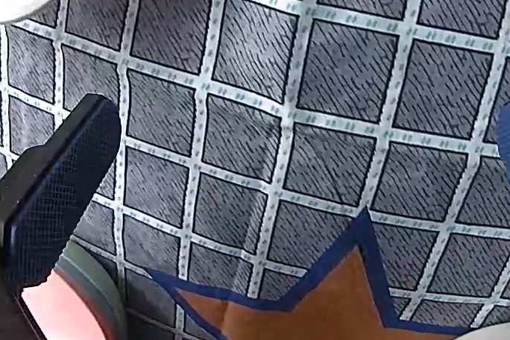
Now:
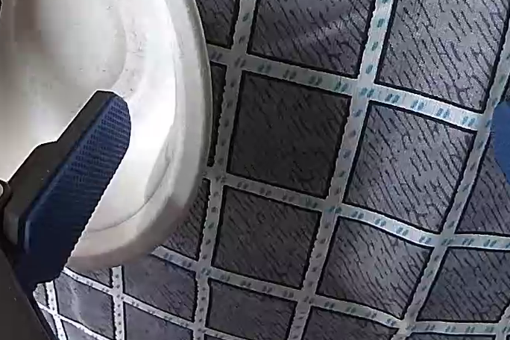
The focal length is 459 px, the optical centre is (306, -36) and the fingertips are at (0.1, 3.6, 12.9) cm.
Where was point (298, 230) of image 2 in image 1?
[196, 11]
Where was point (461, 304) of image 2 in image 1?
[337, 92]
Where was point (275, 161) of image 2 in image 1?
out of view
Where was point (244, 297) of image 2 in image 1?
[155, 89]
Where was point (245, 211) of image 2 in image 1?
out of view
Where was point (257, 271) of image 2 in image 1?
[165, 57]
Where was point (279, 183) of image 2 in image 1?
out of view
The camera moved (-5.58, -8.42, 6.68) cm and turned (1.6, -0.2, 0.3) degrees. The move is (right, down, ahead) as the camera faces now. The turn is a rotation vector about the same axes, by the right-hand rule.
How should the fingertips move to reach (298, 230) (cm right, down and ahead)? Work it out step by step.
Match in image 1: (196, 11)
Lens distortion: too large to triangulate
Depth ≈ 17.7 cm
Right of the camera ≈ -0.4 cm
Down from the camera ≈ 11.7 cm
From the fingertips = (right, down, depth) - fingertips = (-0.4, 11.7, 17.7) - (0.1, 3.6, 12.9) = (-0.5, 8.1, 4.8) cm
Between the fingers? no
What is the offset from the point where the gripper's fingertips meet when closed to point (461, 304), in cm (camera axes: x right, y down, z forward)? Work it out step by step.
Match in image 1: (337, 92)
Lens distortion: too large to triangulate
Depth ≈ 16.1 cm
Right of the camera ≈ 7.2 cm
Down from the camera ≈ 15.8 cm
From the fingertips = (right, down, depth) - fingertips = (7.2, 15.8, 16.1) - (0.1, 3.6, 12.9) = (7.1, 12.2, 3.2) cm
Between the fingers? no
